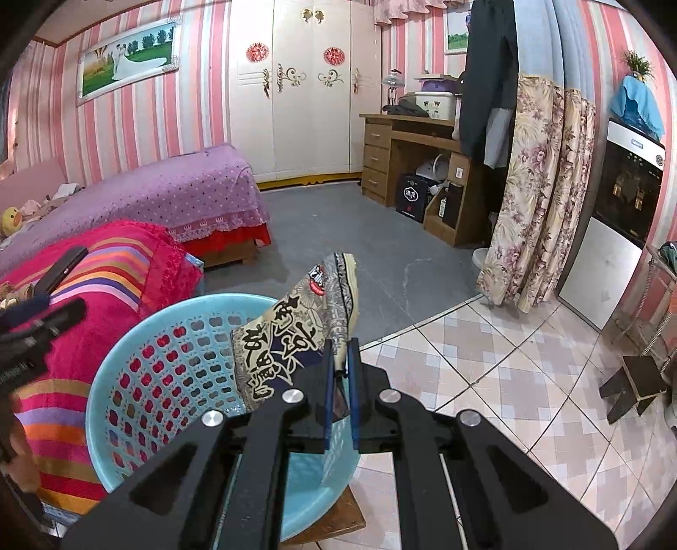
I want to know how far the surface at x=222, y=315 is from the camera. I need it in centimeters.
Its depth is about 26.6cm.
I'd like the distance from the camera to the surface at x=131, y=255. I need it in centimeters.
About 35.6cm.
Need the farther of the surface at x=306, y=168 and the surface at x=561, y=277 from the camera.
the surface at x=306, y=168
